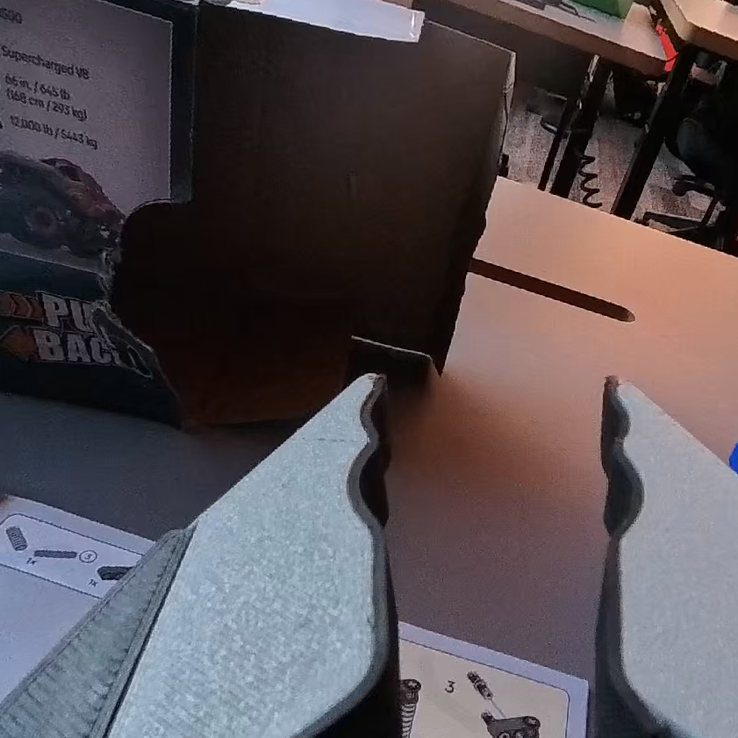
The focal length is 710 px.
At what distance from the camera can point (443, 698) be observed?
201mm

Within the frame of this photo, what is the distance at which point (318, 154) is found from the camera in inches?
9.75

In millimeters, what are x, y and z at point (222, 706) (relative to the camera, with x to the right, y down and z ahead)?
(-14, 34, 70)

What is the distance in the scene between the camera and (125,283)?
0.829 feet

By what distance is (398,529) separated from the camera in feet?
0.834

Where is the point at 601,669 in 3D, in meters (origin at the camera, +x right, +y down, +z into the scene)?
(0.026, 0.033, 0.071)

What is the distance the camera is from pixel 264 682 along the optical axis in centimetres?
7.3

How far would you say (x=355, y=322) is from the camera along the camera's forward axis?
0.333 meters

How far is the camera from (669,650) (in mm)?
69

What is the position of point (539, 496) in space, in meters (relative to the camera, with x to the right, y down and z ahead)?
(0.072, 0.054, 0.281)

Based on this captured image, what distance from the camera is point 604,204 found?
2.742 m

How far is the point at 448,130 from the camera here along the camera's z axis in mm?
266
